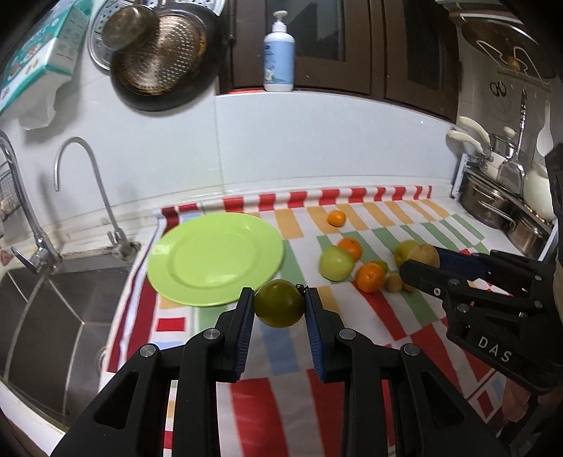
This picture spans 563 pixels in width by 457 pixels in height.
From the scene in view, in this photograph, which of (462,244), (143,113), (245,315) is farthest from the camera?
(462,244)

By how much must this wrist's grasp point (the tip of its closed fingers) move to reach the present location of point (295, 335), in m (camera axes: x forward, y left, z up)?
(0.098, -0.018, -0.075)

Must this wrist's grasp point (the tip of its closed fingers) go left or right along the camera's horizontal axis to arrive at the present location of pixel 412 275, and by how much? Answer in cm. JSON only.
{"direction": "right", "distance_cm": 9.5}

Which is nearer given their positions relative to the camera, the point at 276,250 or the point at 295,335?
the point at 295,335

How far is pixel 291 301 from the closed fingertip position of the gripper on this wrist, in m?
0.024

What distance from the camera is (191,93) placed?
0.965 feet

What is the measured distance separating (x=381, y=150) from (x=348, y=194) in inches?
5.73

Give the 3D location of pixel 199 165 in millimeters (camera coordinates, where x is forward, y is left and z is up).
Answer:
(395, 160, 149)

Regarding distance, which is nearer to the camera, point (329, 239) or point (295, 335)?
point (295, 335)

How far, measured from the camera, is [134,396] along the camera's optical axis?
39mm

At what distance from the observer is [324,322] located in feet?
0.269

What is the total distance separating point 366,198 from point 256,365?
445 mm

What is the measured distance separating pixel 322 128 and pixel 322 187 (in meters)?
0.130

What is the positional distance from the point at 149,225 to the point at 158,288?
22.9 centimetres

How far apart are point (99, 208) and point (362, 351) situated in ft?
1.869

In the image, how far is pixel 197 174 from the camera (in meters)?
0.406

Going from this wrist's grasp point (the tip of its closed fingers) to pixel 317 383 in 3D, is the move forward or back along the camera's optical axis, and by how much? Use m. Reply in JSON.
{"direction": "forward", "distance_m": 0.051}

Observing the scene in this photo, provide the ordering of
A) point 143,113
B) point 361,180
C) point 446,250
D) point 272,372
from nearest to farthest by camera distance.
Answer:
1. point 446,250
2. point 272,372
3. point 143,113
4. point 361,180

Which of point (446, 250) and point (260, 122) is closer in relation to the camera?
point (446, 250)

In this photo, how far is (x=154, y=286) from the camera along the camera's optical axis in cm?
26.0

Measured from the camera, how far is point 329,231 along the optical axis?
398mm

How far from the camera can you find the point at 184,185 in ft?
1.354

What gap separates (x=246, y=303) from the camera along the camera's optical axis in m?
0.099

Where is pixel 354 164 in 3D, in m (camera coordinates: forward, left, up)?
(0.462, -0.177, 0.174)

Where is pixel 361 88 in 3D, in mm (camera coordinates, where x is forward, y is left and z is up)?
(410, -204, 374)

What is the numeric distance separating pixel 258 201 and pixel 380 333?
333mm

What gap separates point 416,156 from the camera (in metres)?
0.476
